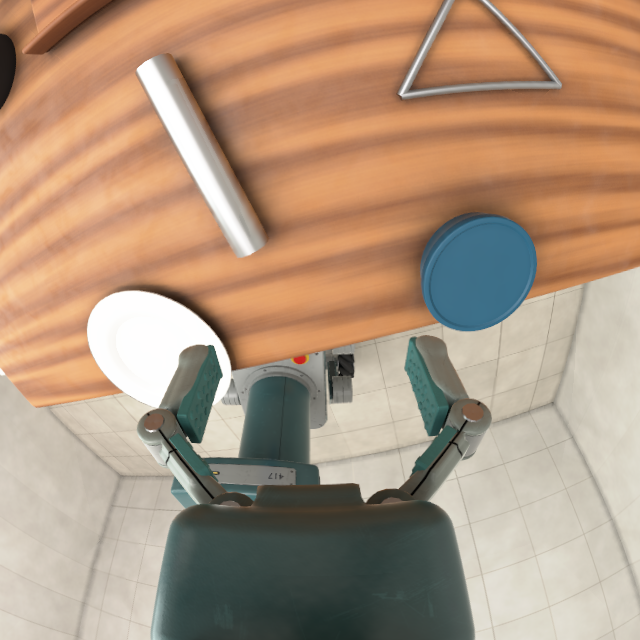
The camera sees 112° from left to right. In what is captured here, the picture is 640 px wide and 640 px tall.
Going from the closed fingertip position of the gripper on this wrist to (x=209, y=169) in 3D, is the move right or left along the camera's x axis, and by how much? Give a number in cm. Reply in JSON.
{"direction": "left", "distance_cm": 7.9}

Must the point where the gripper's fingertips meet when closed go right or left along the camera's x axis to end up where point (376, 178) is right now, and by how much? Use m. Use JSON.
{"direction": "right", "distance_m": 0.050}

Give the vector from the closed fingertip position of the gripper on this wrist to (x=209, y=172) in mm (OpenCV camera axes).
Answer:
(-80, -123, 98)

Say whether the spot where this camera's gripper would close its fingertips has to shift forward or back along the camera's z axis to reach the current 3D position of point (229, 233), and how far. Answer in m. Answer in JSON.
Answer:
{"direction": "forward", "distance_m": 0.128}

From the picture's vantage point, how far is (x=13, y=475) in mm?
1249

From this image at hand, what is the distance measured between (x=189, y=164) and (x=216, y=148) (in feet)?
0.078

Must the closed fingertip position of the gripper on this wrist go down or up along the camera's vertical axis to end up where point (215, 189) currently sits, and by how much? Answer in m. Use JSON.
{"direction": "up", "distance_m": 0.112}

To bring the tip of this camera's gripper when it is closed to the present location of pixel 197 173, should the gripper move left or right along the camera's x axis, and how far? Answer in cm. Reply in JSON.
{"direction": "left", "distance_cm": 8.9}

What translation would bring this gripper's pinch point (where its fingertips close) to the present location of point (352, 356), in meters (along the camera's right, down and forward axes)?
(0.136, 0.137, 1.211)

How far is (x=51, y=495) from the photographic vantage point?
1.484m

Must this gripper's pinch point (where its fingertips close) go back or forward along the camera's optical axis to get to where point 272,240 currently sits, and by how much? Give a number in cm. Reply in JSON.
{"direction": "forward", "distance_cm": 16.4}

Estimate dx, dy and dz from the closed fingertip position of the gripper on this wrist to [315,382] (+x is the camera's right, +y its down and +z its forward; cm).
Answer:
(-0.9, 15.6, 75.5)

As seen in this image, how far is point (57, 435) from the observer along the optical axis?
1.736 m

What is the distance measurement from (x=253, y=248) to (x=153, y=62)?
173 mm

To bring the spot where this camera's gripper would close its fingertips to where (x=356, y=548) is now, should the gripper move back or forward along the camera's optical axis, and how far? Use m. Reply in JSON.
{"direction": "back", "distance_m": 0.074}

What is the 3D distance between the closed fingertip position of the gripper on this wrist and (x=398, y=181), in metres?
0.199

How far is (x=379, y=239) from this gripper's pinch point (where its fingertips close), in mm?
195

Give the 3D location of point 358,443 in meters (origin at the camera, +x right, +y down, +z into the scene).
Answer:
(0.230, 0.738, 1.846)

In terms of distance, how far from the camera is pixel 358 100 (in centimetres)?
21.4
